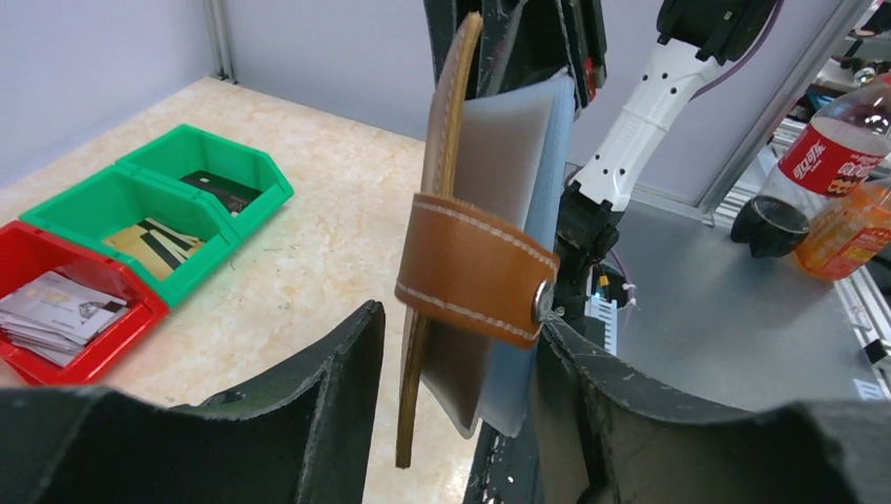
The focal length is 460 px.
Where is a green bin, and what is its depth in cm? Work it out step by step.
Pixel: (116, 198)
Opposite edges: (76, 185), (217, 266)
Size in pixels = √((217 - 76)² + (266 - 185)²) = 163 px
Physical size ≈ 18.7 cm
Distance = focal length × physical size / size in pixels = 460 × 18.7 / 163 = 52.8 cm
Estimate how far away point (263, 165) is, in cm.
64.0
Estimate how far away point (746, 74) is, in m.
0.70
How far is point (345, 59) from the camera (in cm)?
88.3
